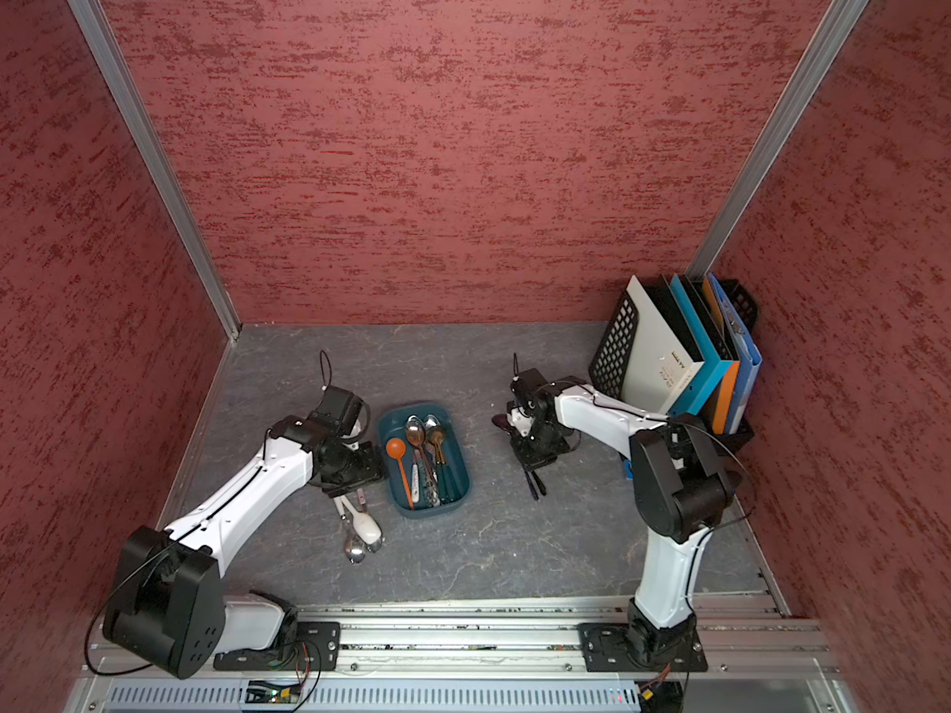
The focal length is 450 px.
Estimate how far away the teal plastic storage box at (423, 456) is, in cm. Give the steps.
True span ≈ 23.8 cm
Endpoints: (411, 401), (435, 512)
Span in the image = √((435 − 411)² + (512 − 401)²) = 114 px
Distance from the camera = focal length × true span / span in the image = 450 × 23.8 / 114 = 93.9 cm
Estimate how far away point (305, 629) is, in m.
0.768
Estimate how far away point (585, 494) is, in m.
0.933
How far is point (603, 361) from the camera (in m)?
1.054
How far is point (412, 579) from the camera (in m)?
0.825
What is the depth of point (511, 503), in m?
0.922
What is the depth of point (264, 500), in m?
0.510
